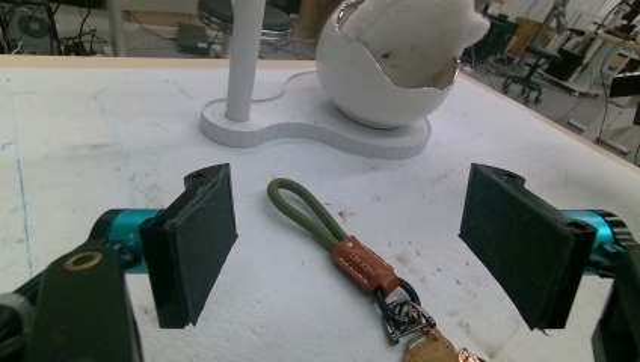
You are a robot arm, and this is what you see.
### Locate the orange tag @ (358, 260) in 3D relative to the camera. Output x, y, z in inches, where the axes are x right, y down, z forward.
(0.9, 1.8, 7.3)

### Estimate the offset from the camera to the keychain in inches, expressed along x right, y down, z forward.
(1.8, 2.9, 6.7)

